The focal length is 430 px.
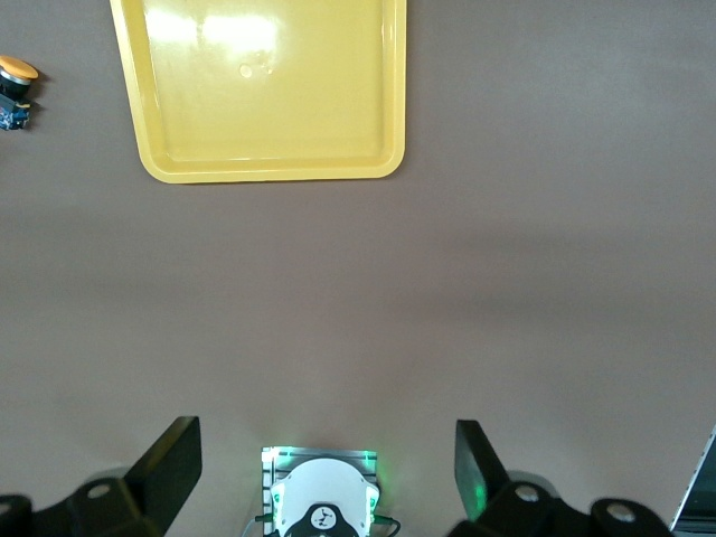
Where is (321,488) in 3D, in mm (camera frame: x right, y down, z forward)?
(-63, 348, 687)

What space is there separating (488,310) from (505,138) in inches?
9.82

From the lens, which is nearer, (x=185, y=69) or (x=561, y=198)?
(x=185, y=69)

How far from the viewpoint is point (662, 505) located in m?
0.797

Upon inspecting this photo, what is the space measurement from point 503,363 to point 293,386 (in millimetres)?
337

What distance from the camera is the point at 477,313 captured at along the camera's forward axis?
0.655 m

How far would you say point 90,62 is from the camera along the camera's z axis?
530 millimetres

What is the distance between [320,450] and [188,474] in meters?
0.645

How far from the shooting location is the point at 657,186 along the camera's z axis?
594 millimetres

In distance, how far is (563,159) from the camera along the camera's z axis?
0.579 meters

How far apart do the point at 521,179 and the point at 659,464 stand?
592mm

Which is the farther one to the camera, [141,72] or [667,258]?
[667,258]

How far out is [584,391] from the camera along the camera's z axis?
70.6cm

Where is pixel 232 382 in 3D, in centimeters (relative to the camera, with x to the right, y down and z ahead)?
(-20.5, 17.8, 68.8)

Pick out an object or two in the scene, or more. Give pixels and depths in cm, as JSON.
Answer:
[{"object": "yellow tray", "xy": [270, 84], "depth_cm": 54.2}]

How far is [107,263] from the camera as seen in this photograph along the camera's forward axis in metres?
0.617

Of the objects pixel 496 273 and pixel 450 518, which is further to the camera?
pixel 450 518

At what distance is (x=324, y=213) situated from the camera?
1.963 feet
